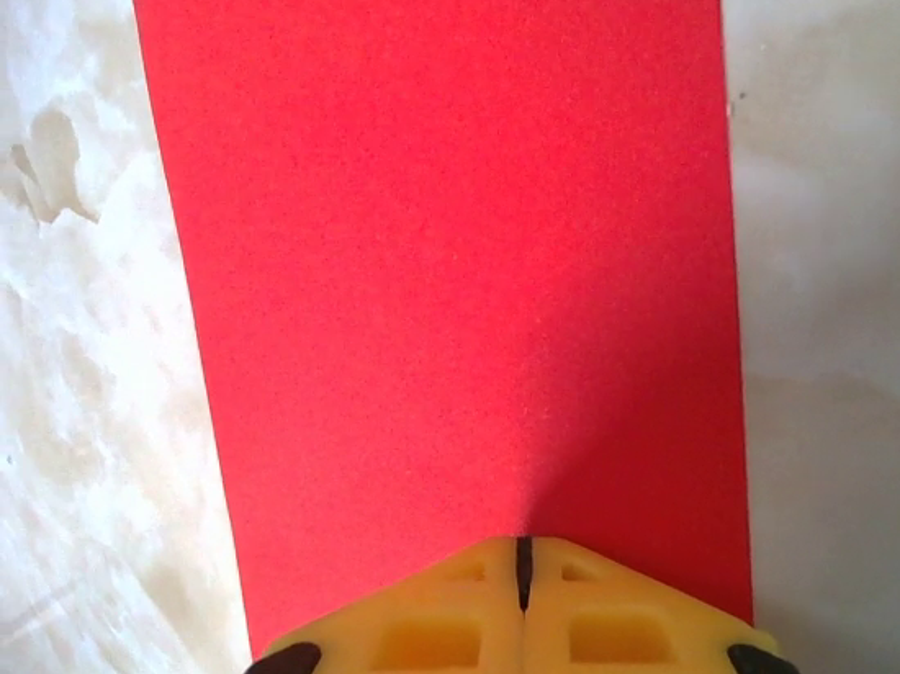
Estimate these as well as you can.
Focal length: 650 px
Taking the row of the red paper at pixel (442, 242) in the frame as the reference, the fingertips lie below it.
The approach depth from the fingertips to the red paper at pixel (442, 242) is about 2 cm.
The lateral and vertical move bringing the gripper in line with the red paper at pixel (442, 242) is 1 cm to the left and 4 cm up.
